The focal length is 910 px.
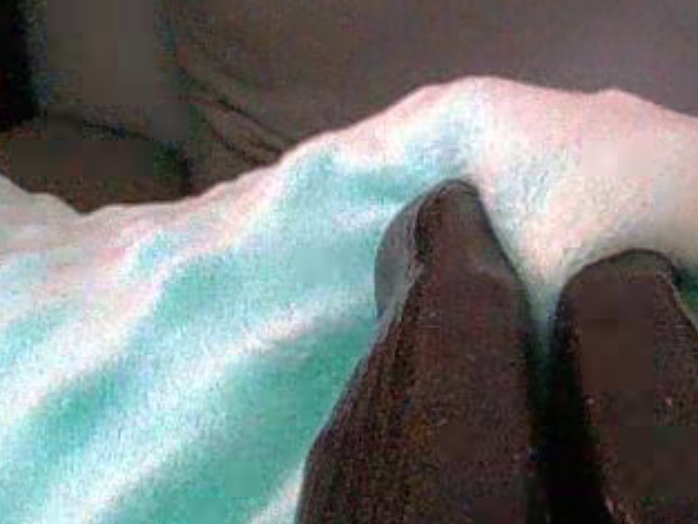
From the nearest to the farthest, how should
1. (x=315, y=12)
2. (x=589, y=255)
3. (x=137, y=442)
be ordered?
1. (x=589, y=255)
2. (x=137, y=442)
3. (x=315, y=12)

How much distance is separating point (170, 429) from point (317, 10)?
1.668ft

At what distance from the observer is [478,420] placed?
0.064 m

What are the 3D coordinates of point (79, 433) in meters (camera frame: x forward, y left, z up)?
(0.111, 0.031, -0.020)

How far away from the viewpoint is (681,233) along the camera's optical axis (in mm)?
87

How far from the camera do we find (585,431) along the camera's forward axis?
6.6 centimetres

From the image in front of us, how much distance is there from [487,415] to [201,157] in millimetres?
647

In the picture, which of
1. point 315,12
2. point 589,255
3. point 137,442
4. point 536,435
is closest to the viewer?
point 536,435

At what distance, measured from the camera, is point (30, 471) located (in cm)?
11.0

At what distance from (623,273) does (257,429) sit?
1.76 inches

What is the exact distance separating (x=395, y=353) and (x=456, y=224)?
22mm

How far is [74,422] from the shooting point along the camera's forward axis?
112 millimetres

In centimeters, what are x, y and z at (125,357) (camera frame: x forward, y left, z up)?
(11.4, 2.7, -1.1)

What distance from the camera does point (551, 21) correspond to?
0.534 meters

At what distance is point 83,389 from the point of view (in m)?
0.113

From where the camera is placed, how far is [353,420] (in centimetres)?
6.9

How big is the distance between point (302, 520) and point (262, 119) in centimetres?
58.5

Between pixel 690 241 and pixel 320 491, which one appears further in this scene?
pixel 690 241

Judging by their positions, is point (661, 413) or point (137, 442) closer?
point (661, 413)

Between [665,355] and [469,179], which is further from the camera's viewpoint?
[469,179]

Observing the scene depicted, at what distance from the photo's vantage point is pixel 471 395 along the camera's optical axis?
66mm

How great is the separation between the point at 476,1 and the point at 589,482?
51.2 centimetres

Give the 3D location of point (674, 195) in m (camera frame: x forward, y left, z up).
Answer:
(0.087, -0.032, 0.007)
